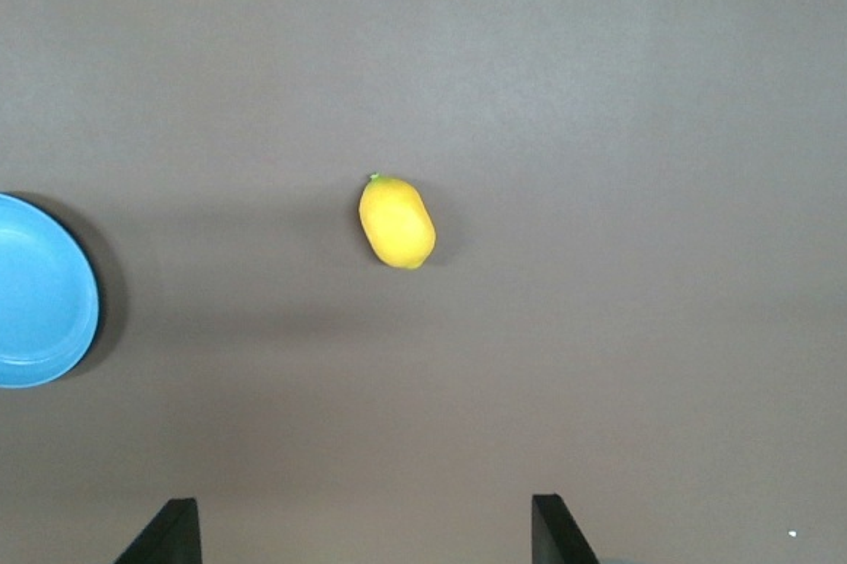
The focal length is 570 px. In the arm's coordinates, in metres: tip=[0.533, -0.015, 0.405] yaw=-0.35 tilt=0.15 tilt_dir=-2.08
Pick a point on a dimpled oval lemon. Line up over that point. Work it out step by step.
Dimpled oval lemon: pixel (392, 212)
Going straight down, the gripper lands at: (397, 261)
Gap right in the image ≈ -0.004 m
Gap up in the image ≈ 0.045 m
Image right, in the arm's axes = (cos(yaw), sin(yaw)) = (cos(-0.35), sin(-0.35)) = (0.939, -0.343)
Image up, in the arm's axes = (-sin(yaw), cos(yaw)) = (0.343, 0.939)
Move = gap right × image right + gap up × image up = -0.004 × (0.939, -0.343) + 0.045 × (0.343, 0.939) = (0.012, 0.044) m
New position = tip + move = (0.533, -0.015) + (0.012, 0.044) = (0.545, 0.029) m
Distance to move = √(0.012² + 0.044²) = 0.046 m
Lined up to begin with (within 0.02 m)? 0.046 ≥ 0.02, so no
